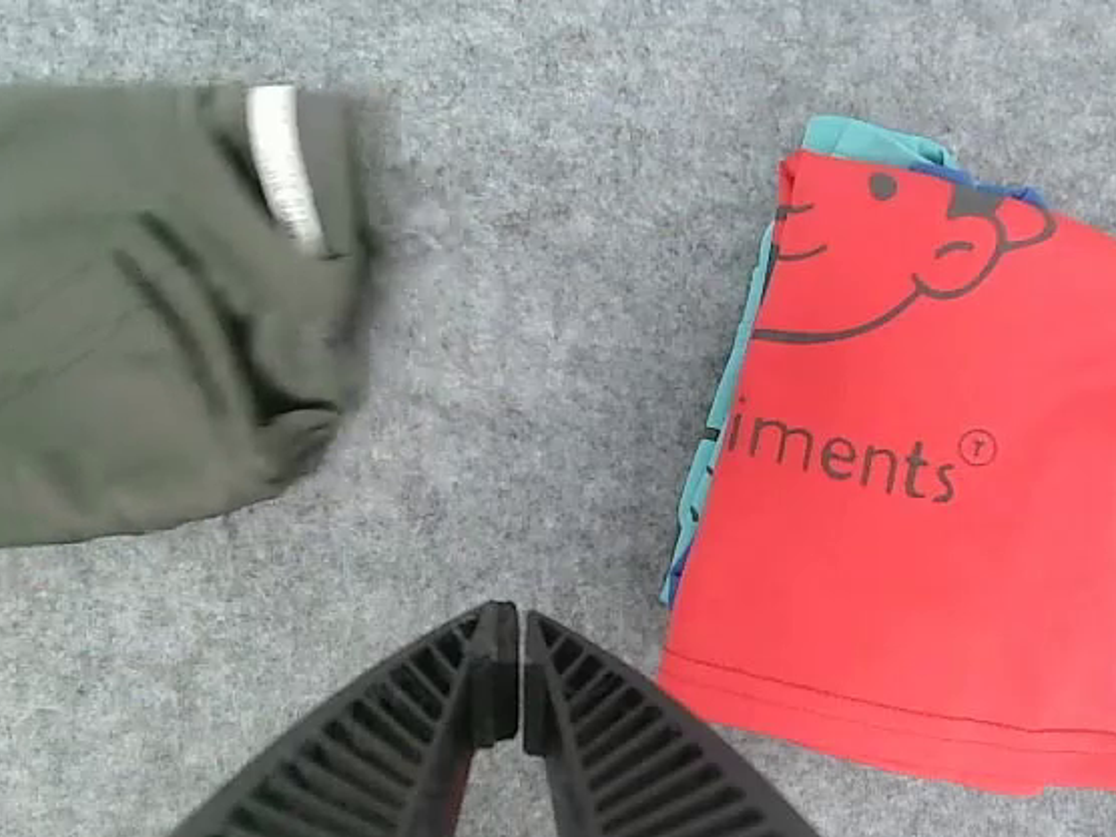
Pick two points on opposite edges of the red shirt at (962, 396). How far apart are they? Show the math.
Real span ≈ 17.4 cm
Edge pixels: (879, 766), (1009, 188)
Span in the image = √((1009 - 879)² + (766 - 188)²) = 592 px
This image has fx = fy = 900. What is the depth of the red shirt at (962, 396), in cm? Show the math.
Distance from the camera = focal length · real span / span in the image = 900 · 17.4 / 592 = 26.5 cm
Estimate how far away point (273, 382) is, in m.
0.283
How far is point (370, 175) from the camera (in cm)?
29.6
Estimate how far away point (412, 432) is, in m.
0.294
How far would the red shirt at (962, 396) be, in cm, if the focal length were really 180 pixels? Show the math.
Distance from the camera = focal length · real span / span in the image = 180 · 17.4 / 592 = 5.3 cm
